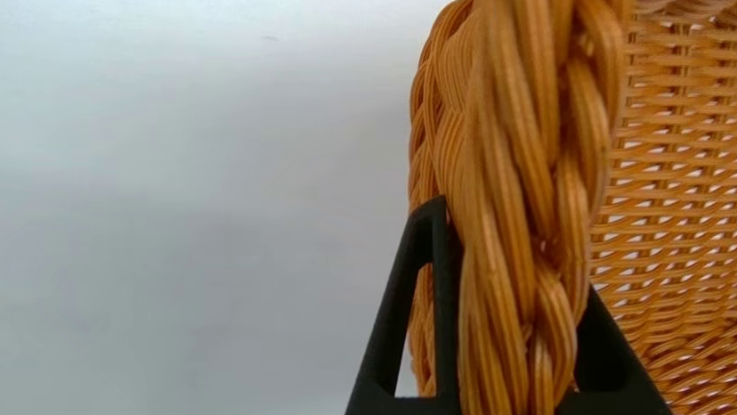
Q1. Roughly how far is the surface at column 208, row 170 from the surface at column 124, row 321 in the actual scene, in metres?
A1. 0.075

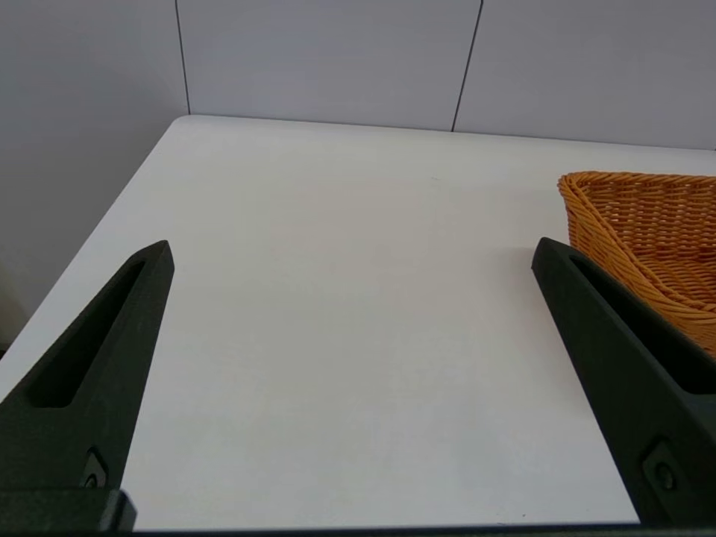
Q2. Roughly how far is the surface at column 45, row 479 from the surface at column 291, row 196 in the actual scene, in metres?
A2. 0.518

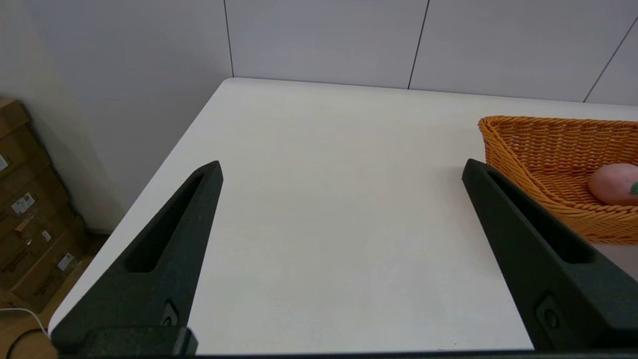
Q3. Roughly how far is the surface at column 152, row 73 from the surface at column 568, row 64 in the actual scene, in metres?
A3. 0.945

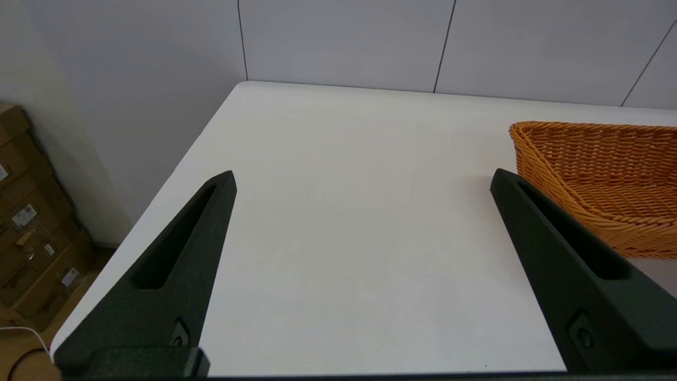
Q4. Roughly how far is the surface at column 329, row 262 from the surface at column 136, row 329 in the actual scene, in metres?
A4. 0.311

